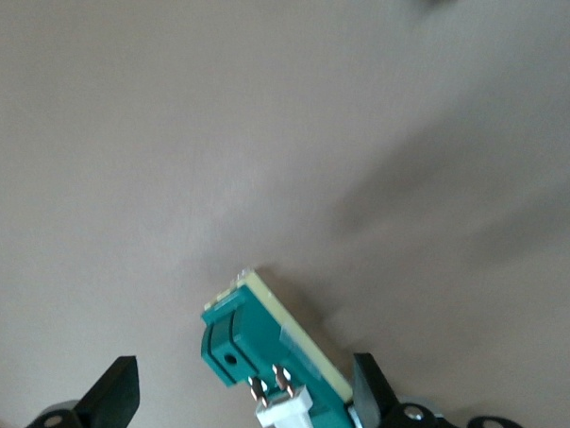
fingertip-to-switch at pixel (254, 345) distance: 5.2 cm
